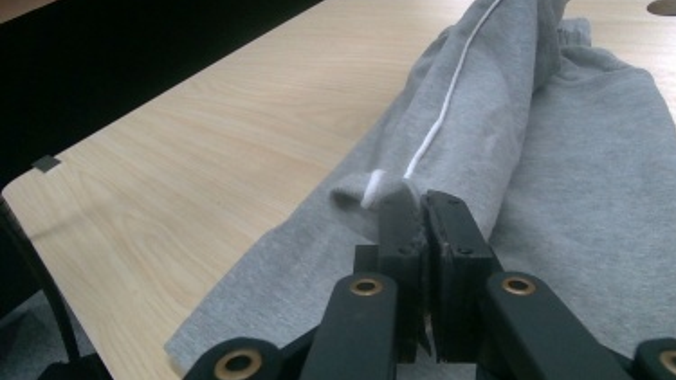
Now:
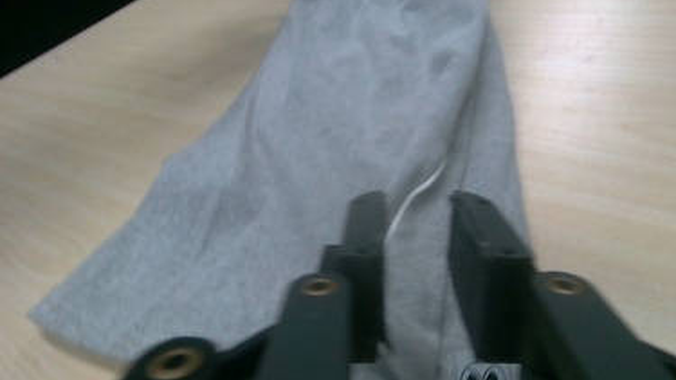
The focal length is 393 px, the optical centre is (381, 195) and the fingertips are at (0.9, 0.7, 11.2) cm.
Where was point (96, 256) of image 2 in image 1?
[216, 288]
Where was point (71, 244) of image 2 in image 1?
[210, 279]
